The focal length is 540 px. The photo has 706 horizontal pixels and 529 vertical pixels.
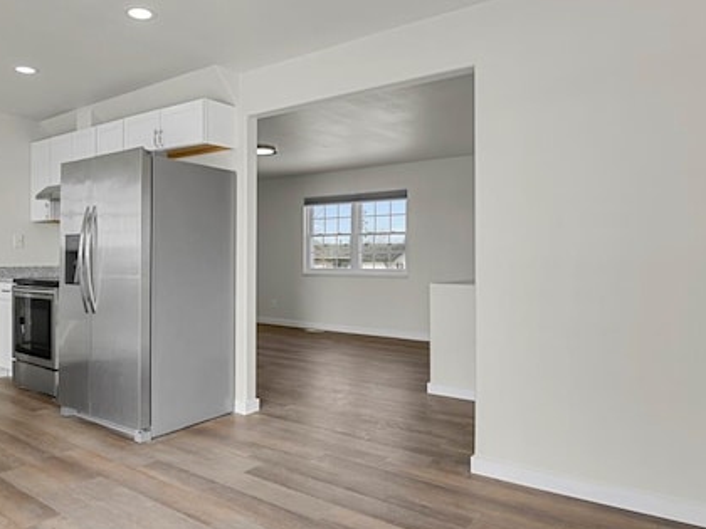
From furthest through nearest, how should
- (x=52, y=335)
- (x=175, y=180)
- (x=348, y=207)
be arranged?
(x=348, y=207)
(x=52, y=335)
(x=175, y=180)

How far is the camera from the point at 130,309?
3.39 meters

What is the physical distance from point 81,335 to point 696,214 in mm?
3695

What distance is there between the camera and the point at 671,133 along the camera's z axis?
2.62 meters

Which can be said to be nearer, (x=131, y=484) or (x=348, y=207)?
(x=131, y=484)

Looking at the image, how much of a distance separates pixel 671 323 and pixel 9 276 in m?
5.27

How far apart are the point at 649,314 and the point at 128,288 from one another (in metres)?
2.91

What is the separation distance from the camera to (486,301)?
3.08m

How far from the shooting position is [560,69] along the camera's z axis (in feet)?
9.33

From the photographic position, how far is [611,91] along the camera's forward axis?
8.97ft

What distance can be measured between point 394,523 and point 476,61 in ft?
7.85

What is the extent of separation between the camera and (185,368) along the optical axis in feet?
11.8

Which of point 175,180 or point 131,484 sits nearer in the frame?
point 131,484

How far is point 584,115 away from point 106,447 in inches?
128

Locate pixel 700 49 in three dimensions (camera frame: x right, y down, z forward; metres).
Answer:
(1.50, -0.95, 2.57)

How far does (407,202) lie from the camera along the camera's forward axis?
321 inches

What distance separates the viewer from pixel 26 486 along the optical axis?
2.58 m

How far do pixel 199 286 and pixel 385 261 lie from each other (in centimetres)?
498

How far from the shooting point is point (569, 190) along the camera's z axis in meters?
2.85

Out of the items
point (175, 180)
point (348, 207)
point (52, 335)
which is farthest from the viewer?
point (348, 207)

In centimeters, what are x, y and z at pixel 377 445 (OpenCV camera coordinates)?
(14, 114, 347)

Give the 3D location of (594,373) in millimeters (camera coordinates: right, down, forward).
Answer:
(1144, 524, 2799)

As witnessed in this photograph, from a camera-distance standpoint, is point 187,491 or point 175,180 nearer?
point 187,491
